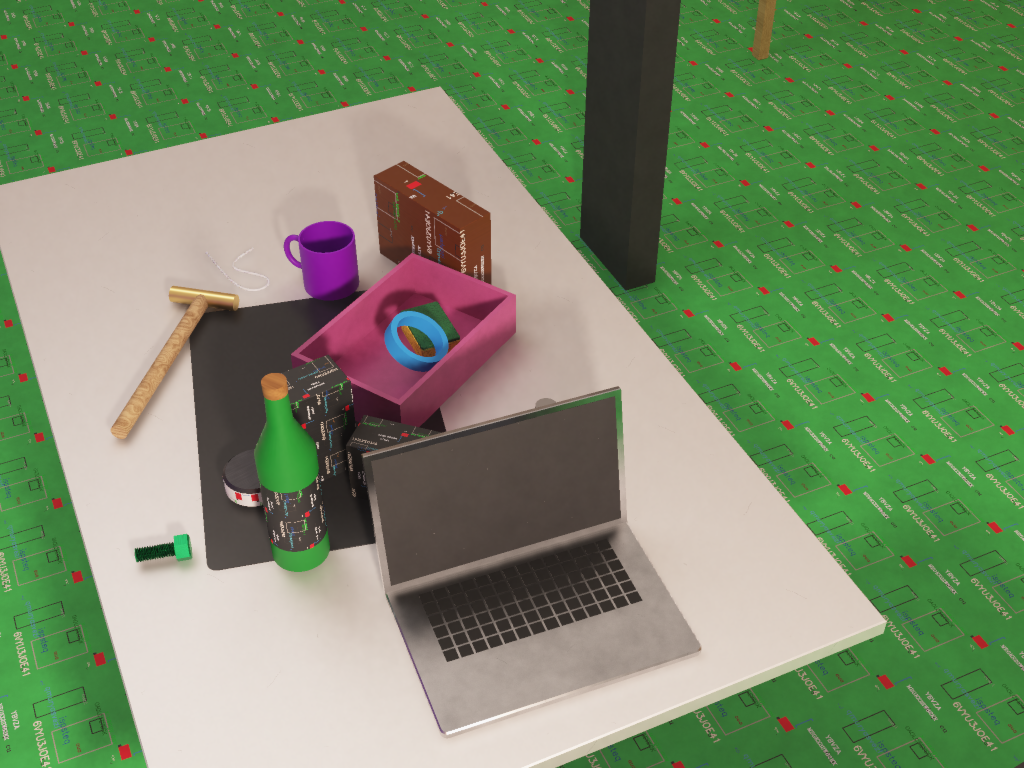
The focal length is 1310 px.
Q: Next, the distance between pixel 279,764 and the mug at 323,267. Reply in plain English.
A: A string stretched from pixel 279,764 to the mug at 323,267 would measure 0.86 m.
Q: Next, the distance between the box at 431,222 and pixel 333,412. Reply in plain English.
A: A string stretched from the box at 431,222 to pixel 333,412 would measure 0.44 m.
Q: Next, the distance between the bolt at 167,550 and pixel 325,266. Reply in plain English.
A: A string stretched from the bolt at 167,550 to pixel 325,266 would measure 0.57 m.
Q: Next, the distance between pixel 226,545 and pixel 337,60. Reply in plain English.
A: A string stretched from pixel 226,545 to pixel 337,60 would measure 2.57 m.
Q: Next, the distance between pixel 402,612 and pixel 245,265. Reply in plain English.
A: A string stretched from pixel 402,612 to pixel 245,265 would measure 0.81 m.
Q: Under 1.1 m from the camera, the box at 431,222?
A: no
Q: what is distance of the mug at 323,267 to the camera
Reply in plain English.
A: Measured from the camera, the mug at 323,267 is 2.10 m away.
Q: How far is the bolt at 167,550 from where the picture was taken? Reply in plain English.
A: Seen from the camera, the bolt at 167,550 lies at a depth of 1.72 m.
